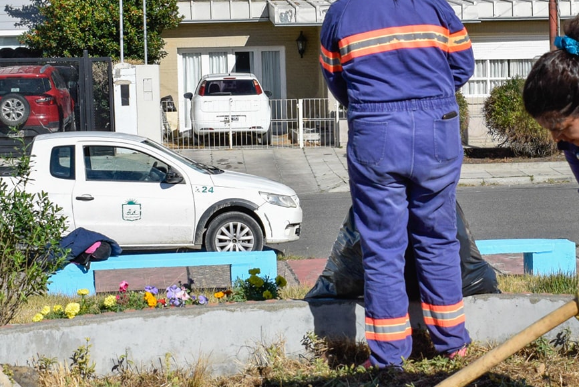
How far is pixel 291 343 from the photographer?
548cm

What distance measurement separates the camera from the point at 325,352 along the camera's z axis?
5447 millimetres

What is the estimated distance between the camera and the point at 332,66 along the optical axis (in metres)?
5.18

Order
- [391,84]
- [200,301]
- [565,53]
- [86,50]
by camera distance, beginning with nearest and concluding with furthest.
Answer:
1. [565,53]
2. [391,84]
3. [200,301]
4. [86,50]

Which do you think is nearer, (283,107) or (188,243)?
(188,243)

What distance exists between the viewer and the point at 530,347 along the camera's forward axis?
531 cm

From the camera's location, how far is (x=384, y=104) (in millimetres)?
5018

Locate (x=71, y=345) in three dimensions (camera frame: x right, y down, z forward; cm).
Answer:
(-99, 69, 530)

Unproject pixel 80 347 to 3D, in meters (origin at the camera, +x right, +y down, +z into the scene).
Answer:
(-0.95, 0.70, 5.28)

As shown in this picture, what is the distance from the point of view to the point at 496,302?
553 cm

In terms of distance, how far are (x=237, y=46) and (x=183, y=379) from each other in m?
22.6

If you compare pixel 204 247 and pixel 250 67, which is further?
pixel 250 67

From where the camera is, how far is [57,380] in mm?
5066

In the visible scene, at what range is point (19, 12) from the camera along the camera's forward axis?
26557 millimetres

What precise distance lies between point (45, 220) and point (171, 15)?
65.4 feet

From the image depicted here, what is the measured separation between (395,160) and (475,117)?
65.2ft

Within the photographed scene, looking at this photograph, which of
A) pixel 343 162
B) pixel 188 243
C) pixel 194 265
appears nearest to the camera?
pixel 194 265

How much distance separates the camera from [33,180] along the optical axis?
1117cm

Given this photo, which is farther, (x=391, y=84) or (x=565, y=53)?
(x=391, y=84)

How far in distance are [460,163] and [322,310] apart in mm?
1030

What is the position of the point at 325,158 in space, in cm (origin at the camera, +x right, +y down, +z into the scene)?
(72, -70, 2249)

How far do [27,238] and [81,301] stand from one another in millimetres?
884

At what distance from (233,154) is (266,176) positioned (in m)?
3.66
